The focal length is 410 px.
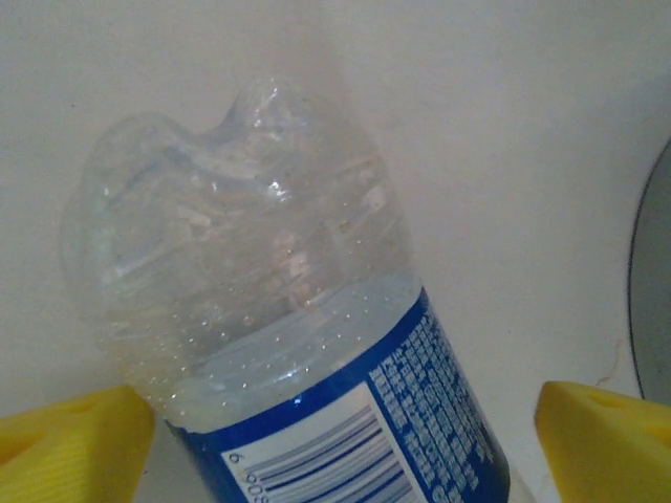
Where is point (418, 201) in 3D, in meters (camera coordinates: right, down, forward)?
(0.026, -0.016, 0.132)

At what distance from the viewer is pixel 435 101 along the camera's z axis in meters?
0.137

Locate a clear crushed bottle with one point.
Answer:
[283, 314]

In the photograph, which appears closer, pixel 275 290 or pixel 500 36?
pixel 275 290

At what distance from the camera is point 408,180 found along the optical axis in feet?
0.430

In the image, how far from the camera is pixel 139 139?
10.8 cm

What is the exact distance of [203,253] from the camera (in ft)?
0.337

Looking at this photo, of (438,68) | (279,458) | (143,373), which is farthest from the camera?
(438,68)

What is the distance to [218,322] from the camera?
9.8cm

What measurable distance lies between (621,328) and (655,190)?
5.6 cm

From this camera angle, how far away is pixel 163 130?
110 mm

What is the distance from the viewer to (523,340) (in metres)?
0.139

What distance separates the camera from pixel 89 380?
100mm

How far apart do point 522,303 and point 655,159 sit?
9.0 centimetres

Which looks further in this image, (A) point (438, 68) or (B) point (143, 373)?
(A) point (438, 68)

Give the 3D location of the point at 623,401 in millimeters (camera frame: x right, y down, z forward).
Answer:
(55, 29, 77)

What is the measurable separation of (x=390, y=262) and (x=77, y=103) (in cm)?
9.5

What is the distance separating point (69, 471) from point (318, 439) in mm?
44
